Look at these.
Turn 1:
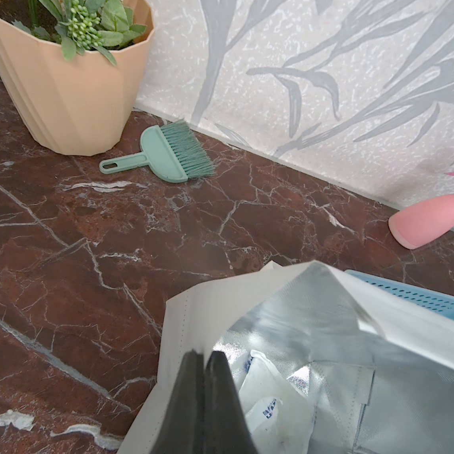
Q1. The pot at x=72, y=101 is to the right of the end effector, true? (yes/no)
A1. no

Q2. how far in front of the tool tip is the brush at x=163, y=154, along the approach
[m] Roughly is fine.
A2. 0.41

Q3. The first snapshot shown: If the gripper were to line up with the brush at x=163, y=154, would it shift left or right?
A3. left

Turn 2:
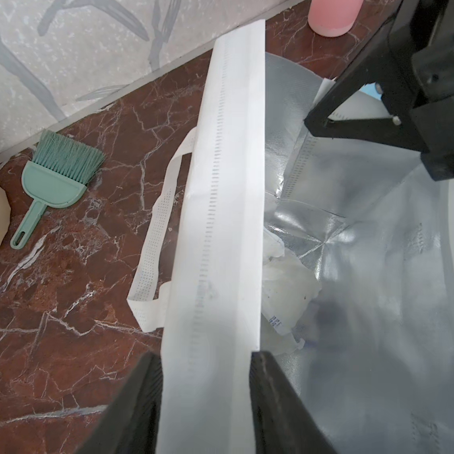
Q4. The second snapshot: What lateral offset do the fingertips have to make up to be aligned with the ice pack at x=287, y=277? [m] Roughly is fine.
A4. right: 0.10

